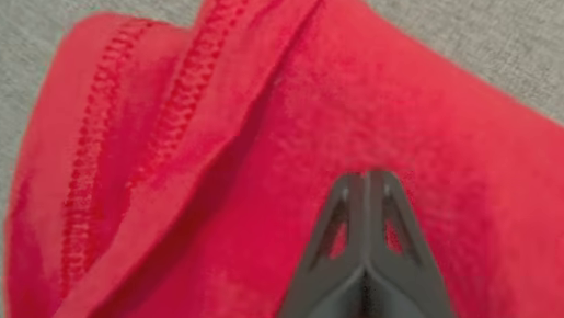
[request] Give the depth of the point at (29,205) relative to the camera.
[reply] 119 millimeters
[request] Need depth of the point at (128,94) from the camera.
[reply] 114 millimeters
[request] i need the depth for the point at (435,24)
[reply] 154 millimeters
